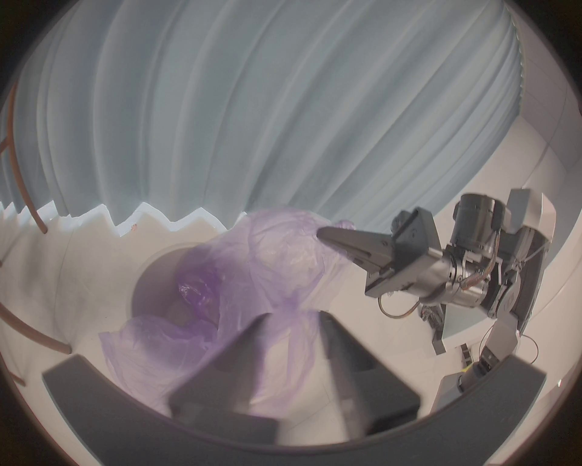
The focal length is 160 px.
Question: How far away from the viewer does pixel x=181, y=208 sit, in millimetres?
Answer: 477 mm

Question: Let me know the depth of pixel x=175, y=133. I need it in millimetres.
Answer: 280 mm

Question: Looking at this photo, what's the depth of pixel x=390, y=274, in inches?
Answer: 5.1 in

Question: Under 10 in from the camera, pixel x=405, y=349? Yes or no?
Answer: no

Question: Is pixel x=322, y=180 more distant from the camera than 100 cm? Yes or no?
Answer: no

